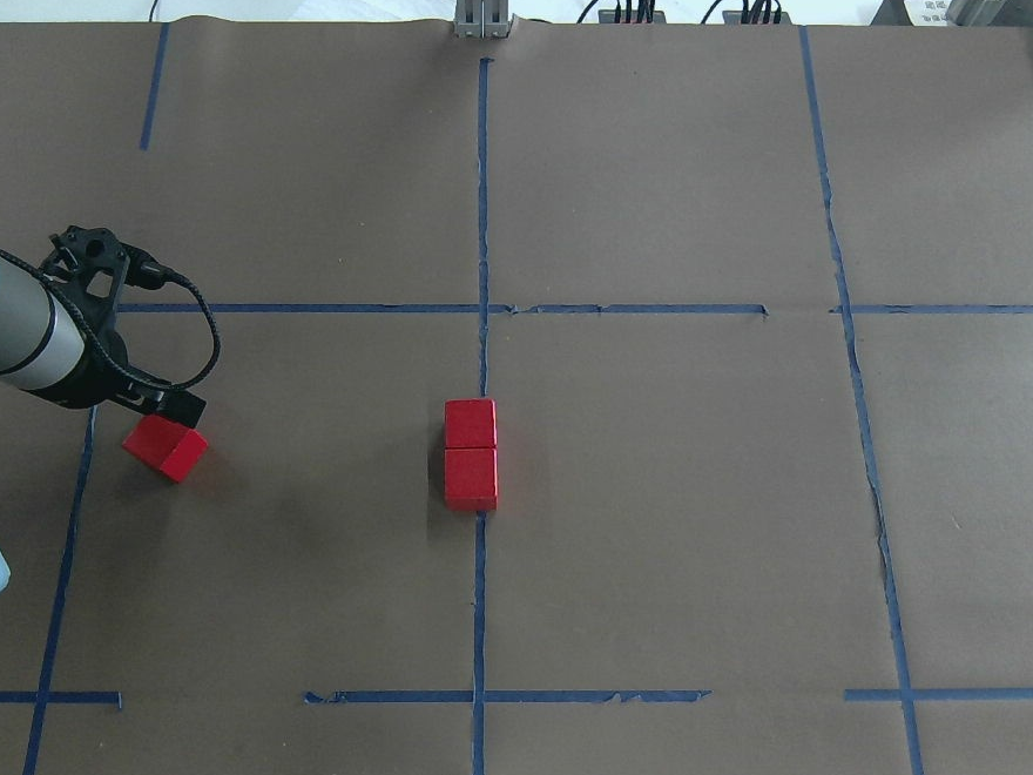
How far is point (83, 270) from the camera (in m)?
0.624
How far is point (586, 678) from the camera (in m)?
0.763
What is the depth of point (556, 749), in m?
0.740
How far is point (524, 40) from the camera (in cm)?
102.7
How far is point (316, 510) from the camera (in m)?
0.819
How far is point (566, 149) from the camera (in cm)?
97.5
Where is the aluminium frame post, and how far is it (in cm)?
(479, 11), 99.2 cm
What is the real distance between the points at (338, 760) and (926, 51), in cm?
106.1
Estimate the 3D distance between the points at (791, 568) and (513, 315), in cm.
38.5
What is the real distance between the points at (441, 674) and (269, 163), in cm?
61.2
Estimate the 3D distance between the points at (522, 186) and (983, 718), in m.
0.713
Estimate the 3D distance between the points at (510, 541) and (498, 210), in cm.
38.2
